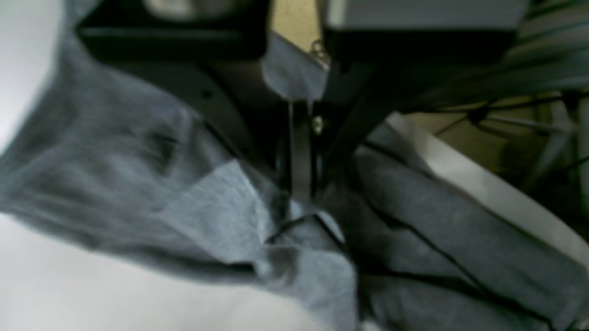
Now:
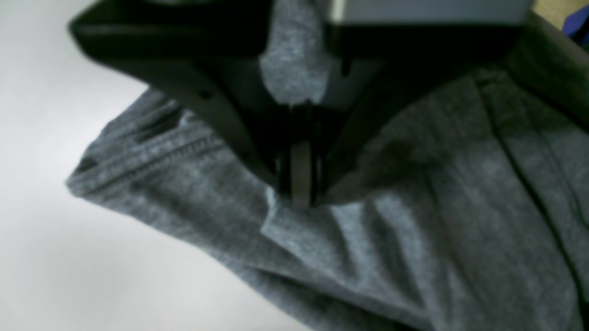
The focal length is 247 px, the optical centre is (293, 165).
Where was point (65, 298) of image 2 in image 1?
out of view
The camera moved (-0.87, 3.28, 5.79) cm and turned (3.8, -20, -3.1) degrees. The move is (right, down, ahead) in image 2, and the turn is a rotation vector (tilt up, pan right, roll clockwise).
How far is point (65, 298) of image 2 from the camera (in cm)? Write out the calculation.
Same point in image 1: out of view, so can't triangulate
Depth by eye ≈ 20.3 cm
